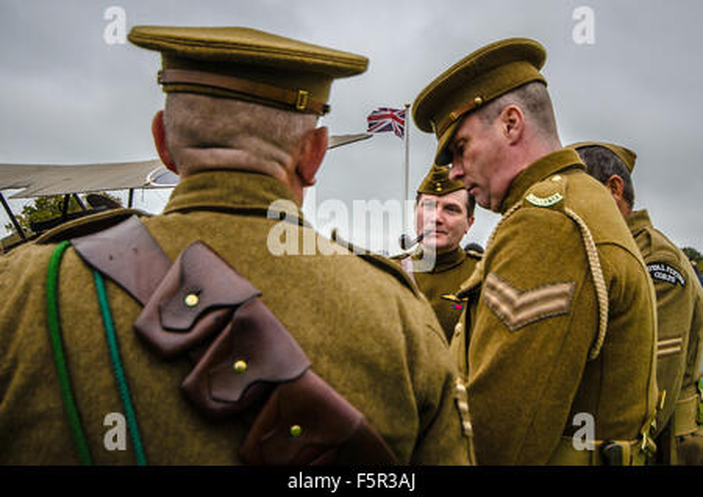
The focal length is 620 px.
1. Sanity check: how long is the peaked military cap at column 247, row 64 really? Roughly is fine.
30cm
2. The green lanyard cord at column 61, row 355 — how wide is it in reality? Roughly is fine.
1cm
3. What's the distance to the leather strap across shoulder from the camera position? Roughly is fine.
66cm
